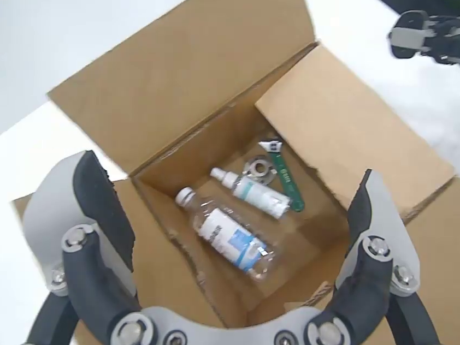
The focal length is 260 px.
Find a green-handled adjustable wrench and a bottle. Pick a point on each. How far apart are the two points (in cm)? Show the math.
Green-handled adjustable wrench: at (273, 148), depth: about 45.8 cm
Bottle: at (244, 188), depth: about 41.2 cm
Difference in the image plane: about 8.3 cm
Depth difference = 45.8 - 41.2 = 4.6 cm
Total distance = sqrt(difference in the image plane^2 + depth difference^2) = sqrt(8.3^2 + 4.6^2) = 9.5 cm
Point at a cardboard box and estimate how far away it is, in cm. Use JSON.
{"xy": [234, 67], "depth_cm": 31.5}
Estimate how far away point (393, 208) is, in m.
0.095
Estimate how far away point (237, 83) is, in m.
0.325
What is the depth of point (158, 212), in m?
0.310
